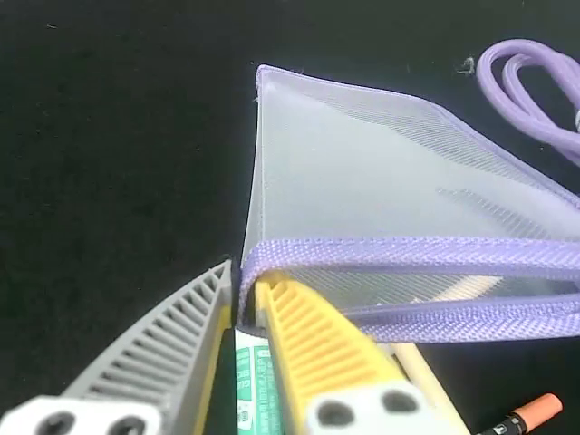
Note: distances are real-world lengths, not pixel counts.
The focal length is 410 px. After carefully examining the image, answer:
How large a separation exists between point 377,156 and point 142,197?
0.482 ft

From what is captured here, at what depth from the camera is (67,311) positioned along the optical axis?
0.203 meters

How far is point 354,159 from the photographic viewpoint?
0.851ft

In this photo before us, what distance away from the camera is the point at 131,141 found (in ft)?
0.866

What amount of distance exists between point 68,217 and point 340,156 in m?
0.163

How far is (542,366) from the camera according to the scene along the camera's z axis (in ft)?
0.713

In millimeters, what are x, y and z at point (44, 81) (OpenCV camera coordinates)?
(-161, -89, 282)

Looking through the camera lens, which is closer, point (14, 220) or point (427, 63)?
point (14, 220)

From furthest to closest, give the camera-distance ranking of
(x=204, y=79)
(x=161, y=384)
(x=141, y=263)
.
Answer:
(x=204, y=79)
(x=141, y=263)
(x=161, y=384)

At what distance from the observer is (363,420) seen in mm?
70

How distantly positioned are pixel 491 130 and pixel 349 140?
0.387ft

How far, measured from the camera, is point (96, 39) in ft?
1.016

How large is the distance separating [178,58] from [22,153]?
0.422ft

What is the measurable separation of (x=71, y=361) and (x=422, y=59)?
0.329 meters

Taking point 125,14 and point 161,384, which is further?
point 125,14

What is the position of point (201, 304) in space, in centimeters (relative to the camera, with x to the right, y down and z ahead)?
(-2.1, 2.5, 11.0)

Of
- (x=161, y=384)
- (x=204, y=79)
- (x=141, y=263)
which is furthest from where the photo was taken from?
(x=204, y=79)

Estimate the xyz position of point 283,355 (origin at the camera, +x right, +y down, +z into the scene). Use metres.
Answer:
(0.001, 0.032, 0.092)

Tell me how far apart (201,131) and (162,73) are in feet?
0.203

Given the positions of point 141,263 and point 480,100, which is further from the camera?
point 480,100

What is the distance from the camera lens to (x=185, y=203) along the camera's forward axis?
0.244 meters

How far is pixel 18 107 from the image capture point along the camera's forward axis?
0.268 meters

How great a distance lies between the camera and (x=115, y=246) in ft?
0.737
